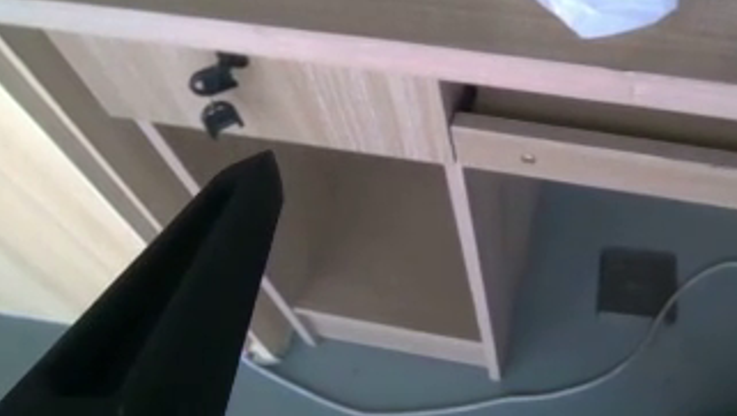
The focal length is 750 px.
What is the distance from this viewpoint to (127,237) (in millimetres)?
806

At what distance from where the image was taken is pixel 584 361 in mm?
1035

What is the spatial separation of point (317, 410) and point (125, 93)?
0.616 m

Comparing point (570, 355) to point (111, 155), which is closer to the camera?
point (111, 155)

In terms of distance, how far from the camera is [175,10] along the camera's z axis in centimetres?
48.8

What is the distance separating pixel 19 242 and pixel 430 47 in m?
0.646

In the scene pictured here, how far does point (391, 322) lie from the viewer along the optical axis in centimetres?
99.6

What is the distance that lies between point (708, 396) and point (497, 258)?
1.346ft

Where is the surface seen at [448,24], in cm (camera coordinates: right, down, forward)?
(4.8, -11.0, 44.3)

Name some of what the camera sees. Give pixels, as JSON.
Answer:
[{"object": "floor cable", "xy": [522, 398]}]

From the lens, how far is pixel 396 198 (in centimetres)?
108.2

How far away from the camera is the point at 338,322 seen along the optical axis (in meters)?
1.035

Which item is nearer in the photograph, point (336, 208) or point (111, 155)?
point (111, 155)

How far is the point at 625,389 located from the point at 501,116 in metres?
0.629

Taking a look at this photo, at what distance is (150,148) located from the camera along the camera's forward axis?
2.448ft

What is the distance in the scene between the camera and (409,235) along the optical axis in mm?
1050

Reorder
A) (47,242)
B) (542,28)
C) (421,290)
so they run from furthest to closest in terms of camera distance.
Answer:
(421,290) > (47,242) > (542,28)

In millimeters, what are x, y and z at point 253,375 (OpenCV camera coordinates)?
(-166, 249, 1146)
